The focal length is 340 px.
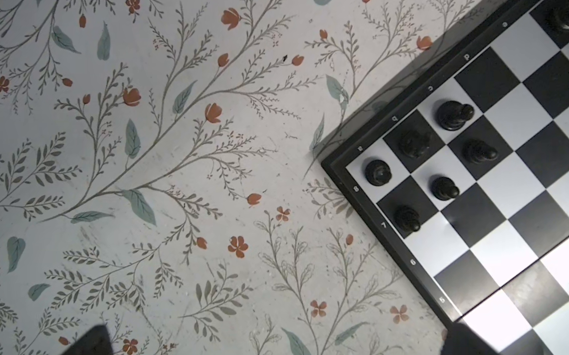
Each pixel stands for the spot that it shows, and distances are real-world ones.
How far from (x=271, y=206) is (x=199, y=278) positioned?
0.277 ft

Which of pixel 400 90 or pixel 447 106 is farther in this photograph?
pixel 400 90

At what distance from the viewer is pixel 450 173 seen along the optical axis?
0.243m

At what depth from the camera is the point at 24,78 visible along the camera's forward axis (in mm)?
293

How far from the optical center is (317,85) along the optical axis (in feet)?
0.867

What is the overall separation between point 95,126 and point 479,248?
0.318m

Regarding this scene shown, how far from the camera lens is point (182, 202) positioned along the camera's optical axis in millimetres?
285

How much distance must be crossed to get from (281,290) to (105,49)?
243 mm

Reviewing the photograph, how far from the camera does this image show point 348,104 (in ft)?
0.862

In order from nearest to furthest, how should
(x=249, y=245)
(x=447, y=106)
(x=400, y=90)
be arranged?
(x=447, y=106)
(x=400, y=90)
(x=249, y=245)

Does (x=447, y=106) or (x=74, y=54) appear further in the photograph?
(x=74, y=54)

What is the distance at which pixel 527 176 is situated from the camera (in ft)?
0.779

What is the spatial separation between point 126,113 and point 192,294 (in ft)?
0.508

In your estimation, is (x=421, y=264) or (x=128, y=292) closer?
(x=421, y=264)

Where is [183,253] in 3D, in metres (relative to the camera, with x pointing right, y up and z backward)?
(-0.085, -0.059, -0.288)

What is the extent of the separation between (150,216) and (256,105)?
0.417 ft

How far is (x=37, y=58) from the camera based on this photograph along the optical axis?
290mm

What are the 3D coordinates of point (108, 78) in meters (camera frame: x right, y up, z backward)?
(-0.154, 0.081, -0.284)

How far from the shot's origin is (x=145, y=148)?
28.5cm

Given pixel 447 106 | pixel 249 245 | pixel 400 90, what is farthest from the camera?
pixel 249 245

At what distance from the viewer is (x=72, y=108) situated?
0.953 ft

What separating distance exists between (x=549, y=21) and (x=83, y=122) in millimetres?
367

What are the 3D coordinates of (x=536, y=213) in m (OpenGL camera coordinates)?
(0.173, -0.022, -0.239)
